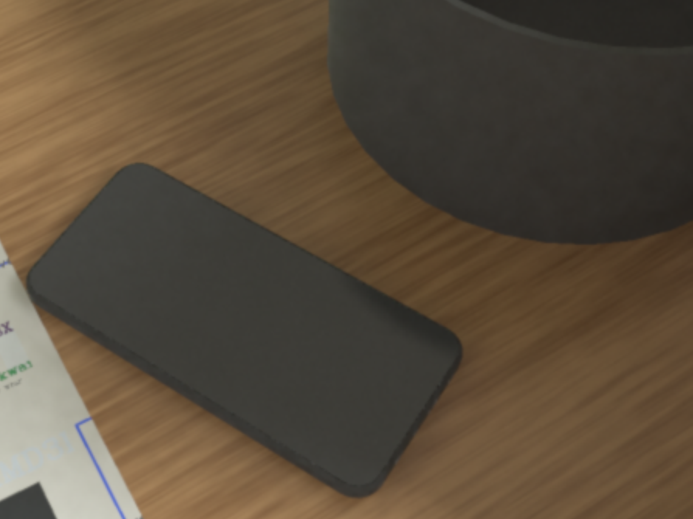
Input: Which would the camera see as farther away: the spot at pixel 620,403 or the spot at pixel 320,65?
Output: The spot at pixel 320,65.
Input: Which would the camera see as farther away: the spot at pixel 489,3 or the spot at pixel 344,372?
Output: The spot at pixel 489,3.
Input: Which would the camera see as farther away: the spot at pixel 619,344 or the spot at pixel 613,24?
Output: The spot at pixel 613,24.
